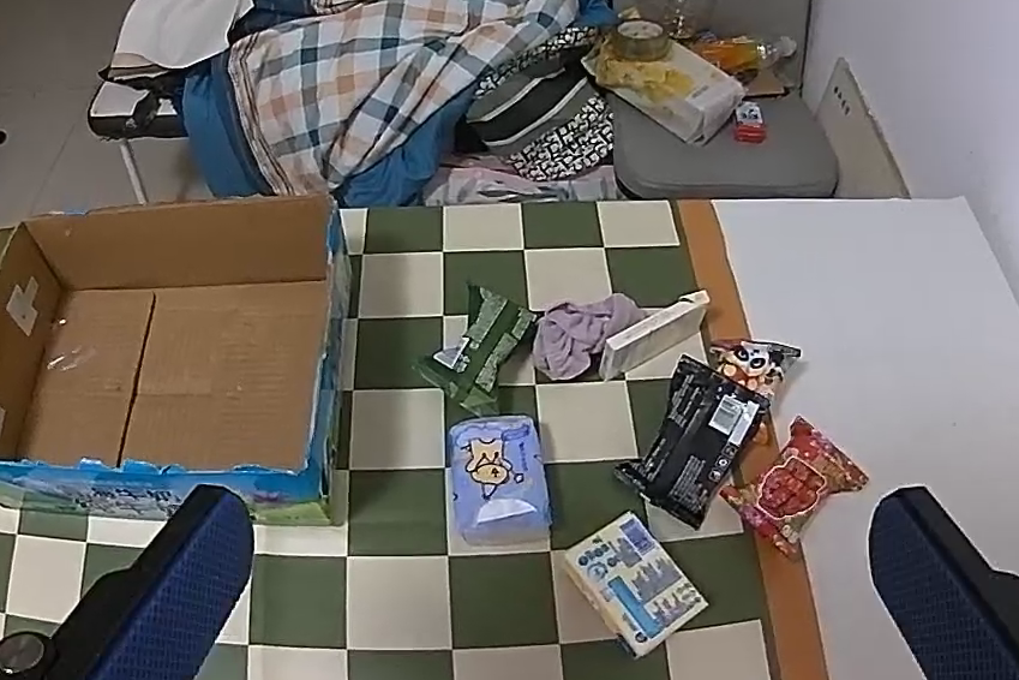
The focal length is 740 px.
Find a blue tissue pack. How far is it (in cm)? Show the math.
Pixel: (498, 478)
Edge pixels: (495, 417), (501, 546)
Size in pixels = √((501 − 495)² + (546 − 417)²) = 129 px
Actual size ≈ 10.3 cm
Distance from the camera = focal length × actual size / size in pixels = 740 × 10.3 / 129 = 59.1 cm
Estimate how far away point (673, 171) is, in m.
1.242
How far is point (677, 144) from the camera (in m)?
1.278
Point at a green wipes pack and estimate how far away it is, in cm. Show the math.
Pixel: (484, 355)
Edge pixels: (451, 396), (502, 295)
Size in pixels = √((502 − 451)² + (396 − 295)²) = 113 px
Actual size ≈ 9.9 cm
Distance from the camera = focal length × actual size / size in pixels = 740 × 9.9 / 113 = 64.8 cm
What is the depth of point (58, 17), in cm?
227.1
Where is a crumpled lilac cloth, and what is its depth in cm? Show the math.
Pixel: (576, 334)
Edge pixels: (539, 373), (613, 293)
Size in pixels = √((613 − 539)² + (373 − 293)²) = 109 px
Actual size ≈ 9.6 cm
Distance from the camera = focal length × actual size / size in pixels = 740 × 9.6 / 109 = 65.2 cm
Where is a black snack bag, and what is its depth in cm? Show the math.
Pixel: (696, 439)
Edge pixels: (657, 507), (729, 377)
Size in pixels = √((729 − 657)² + (507 − 377)²) = 149 px
Actual size ≈ 12.5 cm
Distance from the camera = focal length × actual size / size in pixels = 740 × 12.5 / 149 = 62.1 cm
